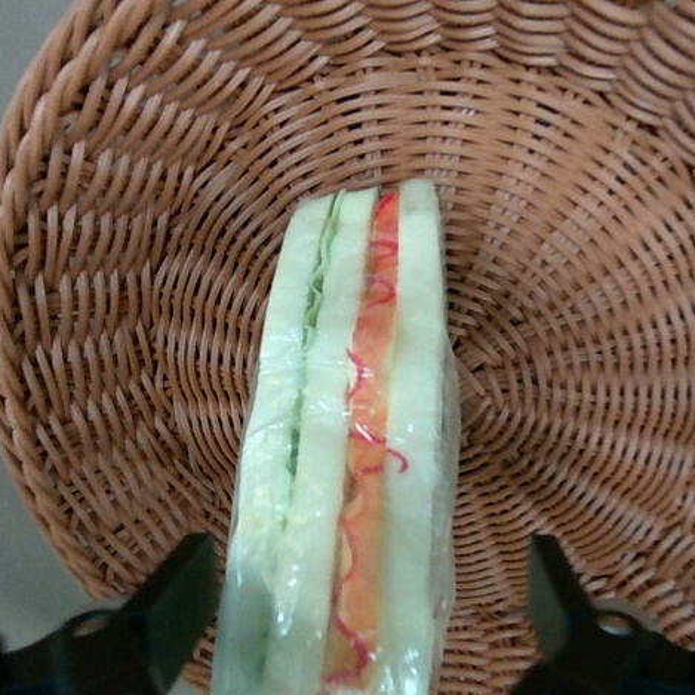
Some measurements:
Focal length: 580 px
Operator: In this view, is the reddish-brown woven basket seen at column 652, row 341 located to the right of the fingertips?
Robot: Yes.
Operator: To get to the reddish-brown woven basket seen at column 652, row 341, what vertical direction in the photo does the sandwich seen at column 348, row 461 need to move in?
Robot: up
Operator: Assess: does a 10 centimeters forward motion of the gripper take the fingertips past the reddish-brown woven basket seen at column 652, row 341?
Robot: Yes.
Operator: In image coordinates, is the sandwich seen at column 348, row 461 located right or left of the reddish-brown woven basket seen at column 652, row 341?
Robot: left
